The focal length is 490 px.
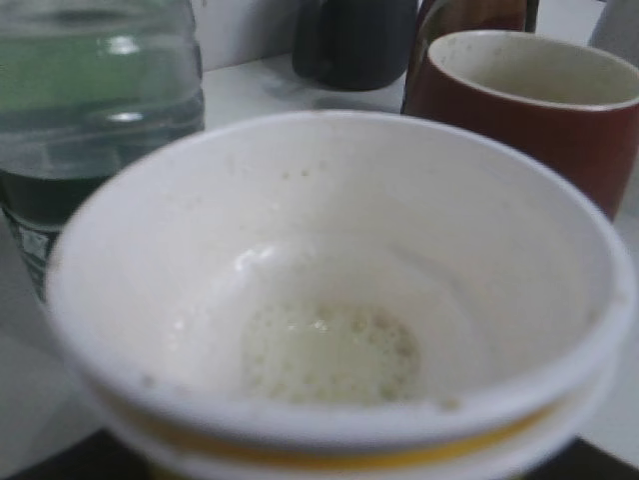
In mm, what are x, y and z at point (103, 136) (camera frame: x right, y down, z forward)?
(-51, -20, 117)

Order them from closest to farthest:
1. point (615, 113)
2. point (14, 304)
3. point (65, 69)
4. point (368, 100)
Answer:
point (65, 69) < point (615, 113) < point (14, 304) < point (368, 100)

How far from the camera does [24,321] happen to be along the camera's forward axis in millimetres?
176

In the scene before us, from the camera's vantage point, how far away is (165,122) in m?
0.12

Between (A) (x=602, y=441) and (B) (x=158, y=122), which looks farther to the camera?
(A) (x=602, y=441)

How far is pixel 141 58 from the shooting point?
0.379ft

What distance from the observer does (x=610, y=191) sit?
0.17m

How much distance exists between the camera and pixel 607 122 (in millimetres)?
149

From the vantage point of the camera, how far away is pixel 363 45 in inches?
13.21

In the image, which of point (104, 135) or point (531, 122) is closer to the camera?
point (104, 135)

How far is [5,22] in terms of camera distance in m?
0.11

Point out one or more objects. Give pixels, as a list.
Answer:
- cup [329, 300]

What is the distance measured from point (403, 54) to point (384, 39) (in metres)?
0.03

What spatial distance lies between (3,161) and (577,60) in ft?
0.66

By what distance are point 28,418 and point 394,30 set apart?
0.988 ft

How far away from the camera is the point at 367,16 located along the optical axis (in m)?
0.32

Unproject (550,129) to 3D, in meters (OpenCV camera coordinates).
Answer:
(0.070, -0.028, 0.150)

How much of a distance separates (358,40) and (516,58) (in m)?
0.15
